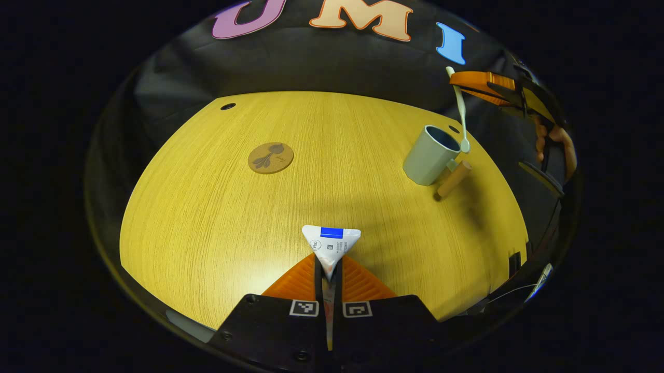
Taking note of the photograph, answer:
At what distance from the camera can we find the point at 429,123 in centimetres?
42.7

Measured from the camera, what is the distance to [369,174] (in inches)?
10.62

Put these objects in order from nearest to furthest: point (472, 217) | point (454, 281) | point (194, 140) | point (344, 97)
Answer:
point (454, 281), point (472, 217), point (194, 140), point (344, 97)

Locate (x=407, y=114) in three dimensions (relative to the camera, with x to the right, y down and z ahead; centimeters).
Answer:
(24.0, -27.1, 43.6)

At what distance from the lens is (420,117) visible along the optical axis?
44.2 centimetres

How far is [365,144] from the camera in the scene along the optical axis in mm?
311

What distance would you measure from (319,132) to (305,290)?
0.31m

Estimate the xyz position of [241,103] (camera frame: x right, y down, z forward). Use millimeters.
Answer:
(-282, -305, 397)

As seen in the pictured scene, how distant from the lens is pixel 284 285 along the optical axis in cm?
9.0

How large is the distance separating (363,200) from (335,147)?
12.6cm

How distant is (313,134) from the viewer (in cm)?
30.9

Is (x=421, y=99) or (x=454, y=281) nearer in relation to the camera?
(x=454, y=281)

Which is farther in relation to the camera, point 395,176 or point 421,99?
point 421,99

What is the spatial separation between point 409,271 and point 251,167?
295 millimetres

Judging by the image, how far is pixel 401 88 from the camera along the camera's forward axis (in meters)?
0.46

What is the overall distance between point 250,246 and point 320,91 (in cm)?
56.7

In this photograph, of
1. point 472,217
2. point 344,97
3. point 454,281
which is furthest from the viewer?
point 344,97

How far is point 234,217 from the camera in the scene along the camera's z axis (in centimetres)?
19.8

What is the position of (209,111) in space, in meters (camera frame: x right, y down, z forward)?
(-0.400, -0.290, 0.373)

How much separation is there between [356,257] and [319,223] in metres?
0.07

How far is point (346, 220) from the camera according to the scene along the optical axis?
0.22 meters

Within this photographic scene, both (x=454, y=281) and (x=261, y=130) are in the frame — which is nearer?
(x=454, y=281)

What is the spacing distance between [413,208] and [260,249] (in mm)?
231
